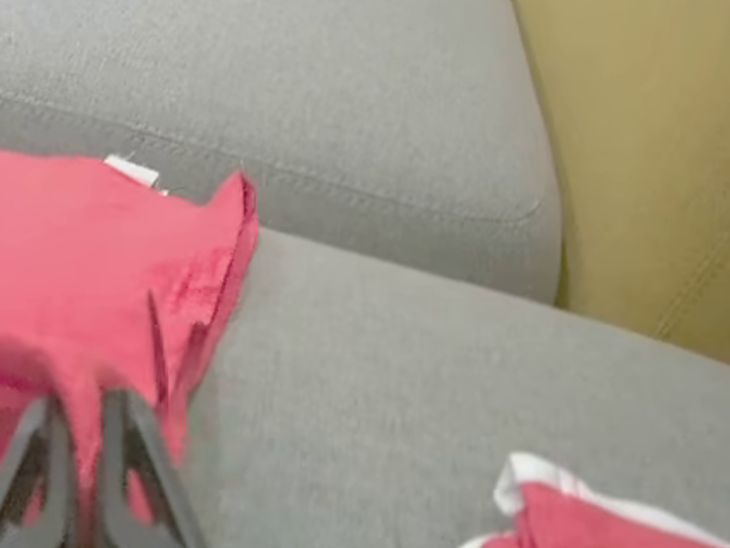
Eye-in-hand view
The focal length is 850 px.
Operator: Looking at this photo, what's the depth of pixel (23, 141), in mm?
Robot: 486
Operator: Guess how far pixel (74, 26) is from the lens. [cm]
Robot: 54.0
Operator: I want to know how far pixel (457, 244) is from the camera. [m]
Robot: 0.534
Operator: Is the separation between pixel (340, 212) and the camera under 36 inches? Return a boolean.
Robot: True
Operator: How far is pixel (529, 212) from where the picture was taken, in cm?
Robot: 56.3
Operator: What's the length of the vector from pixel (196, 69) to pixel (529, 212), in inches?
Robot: 8.6
